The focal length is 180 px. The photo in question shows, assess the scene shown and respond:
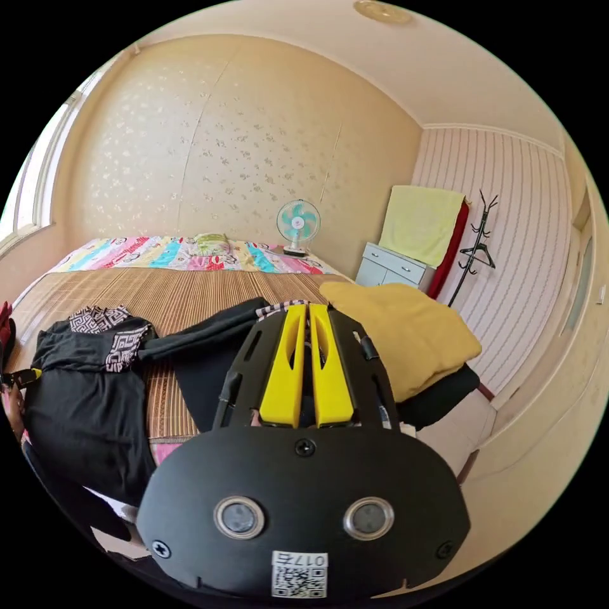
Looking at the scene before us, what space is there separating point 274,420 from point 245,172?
199.2cm

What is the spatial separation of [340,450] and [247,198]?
6.450ft

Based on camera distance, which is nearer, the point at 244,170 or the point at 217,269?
the point at 217,269

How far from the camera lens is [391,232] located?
7.220 ft

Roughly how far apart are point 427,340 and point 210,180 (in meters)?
1.972

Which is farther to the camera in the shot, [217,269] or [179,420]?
[217,269]

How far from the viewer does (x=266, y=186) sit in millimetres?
1531

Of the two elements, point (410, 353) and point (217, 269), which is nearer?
point (410, 353)

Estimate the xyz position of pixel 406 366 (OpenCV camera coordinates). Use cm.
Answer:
(17.0, 9.2, 25.9)

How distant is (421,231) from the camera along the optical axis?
1.824 metres

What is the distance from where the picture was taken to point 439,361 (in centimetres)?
24.0

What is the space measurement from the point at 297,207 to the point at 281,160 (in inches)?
23.77

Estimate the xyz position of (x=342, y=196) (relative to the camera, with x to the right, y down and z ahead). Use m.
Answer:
(0.471, -1.393, 1.890)

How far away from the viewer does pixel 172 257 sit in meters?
1.009

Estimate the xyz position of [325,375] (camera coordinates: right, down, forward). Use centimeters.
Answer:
(1.0, 2.8, 7.4)

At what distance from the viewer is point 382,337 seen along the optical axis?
30.9 cm

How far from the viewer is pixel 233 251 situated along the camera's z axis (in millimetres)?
1415

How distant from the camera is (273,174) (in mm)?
1482

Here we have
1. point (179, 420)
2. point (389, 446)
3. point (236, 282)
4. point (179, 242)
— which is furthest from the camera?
point (179, 242)

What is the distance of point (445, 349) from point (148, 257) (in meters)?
1.519

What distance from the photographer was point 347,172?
67.91 inches

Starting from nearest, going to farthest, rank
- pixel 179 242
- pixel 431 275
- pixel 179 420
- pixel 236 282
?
pixel 179 420 < pixel 236 282 < pixel 179 242 < pixel 431 275

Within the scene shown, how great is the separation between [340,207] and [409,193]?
1.023 meters
